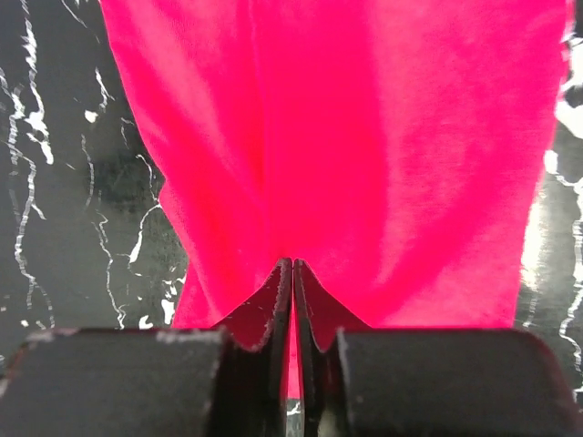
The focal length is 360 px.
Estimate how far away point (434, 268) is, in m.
0.167
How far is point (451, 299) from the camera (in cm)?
17.0
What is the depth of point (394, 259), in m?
0.170
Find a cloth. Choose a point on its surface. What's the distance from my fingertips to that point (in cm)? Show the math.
Where the fingertips would meet: pixel (290, 268), depth ≈ 14.9 cm
Cloth: pixel (363, 138), depth ≈ 16.2 cm
Ahead = object depth − fingertip depth = 16.2 − 14.9 = 1.3 cm
Right of the fingertips ≈ 3.3 cm
Down from the fingertips ≈ -5.7 cm
Total distance = √(ahead² + right² + down²) = √(1.3² + 3.3² + (-5.7)²) = 6.7 cm
